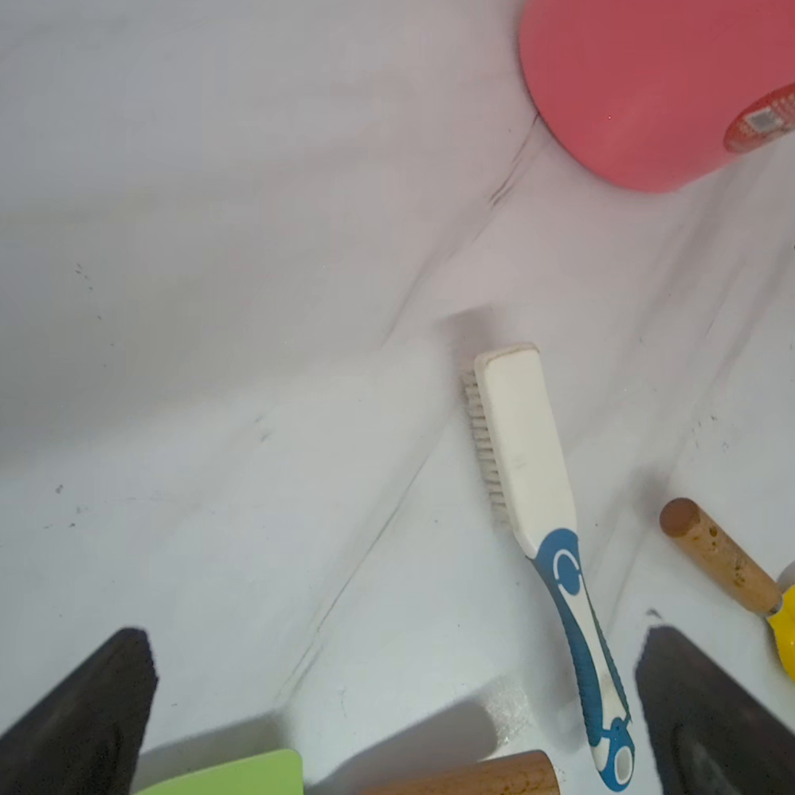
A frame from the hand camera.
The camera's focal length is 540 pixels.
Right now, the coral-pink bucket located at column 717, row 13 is 10.2 in from the gripper tips.
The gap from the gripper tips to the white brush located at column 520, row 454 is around 6.4 in.
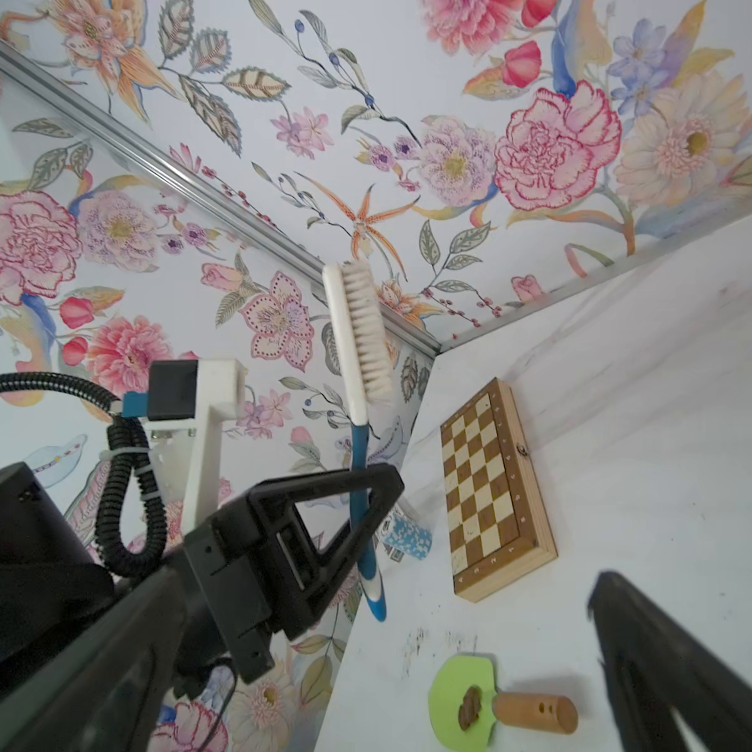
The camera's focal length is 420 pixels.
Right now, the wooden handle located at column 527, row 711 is 13.6 in from the gripper tips.
